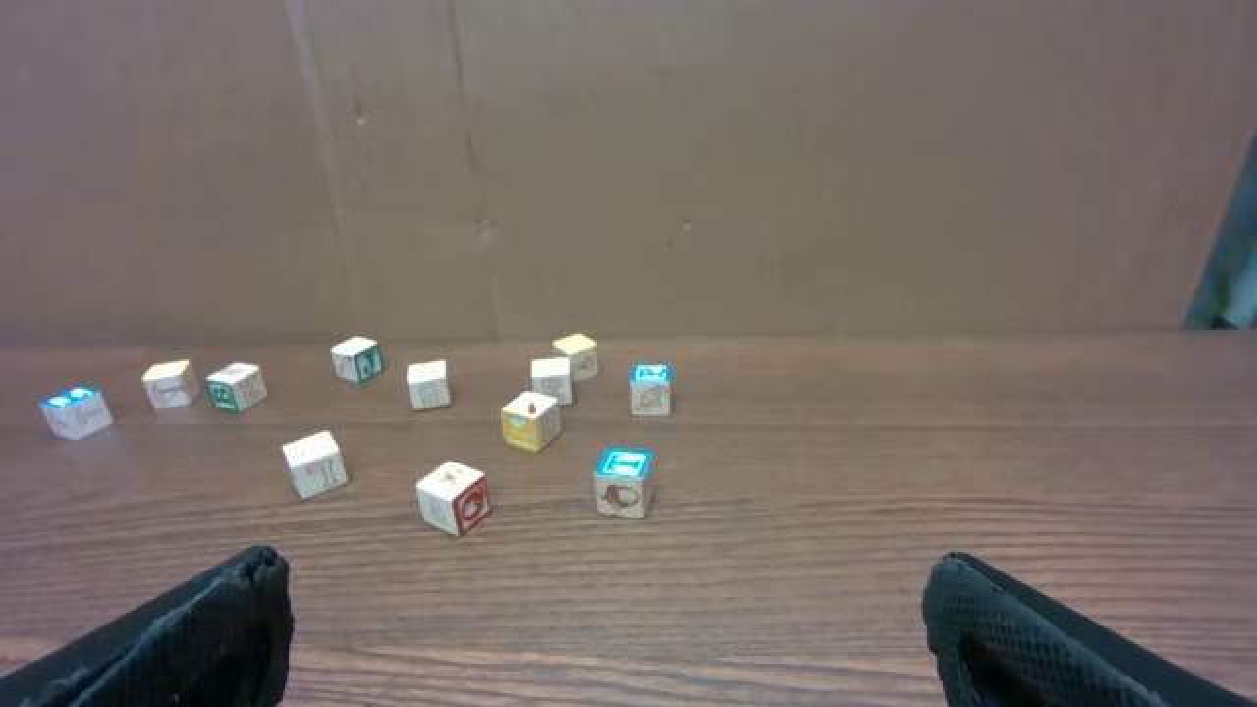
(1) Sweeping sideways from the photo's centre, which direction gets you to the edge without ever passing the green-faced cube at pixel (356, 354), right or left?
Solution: Right.
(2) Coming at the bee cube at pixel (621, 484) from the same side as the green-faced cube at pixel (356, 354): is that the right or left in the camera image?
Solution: Left.
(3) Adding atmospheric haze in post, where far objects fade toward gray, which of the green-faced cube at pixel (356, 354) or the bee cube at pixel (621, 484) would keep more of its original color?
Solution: The bee cube.
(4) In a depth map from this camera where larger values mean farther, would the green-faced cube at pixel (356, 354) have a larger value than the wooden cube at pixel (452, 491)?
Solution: Yes.
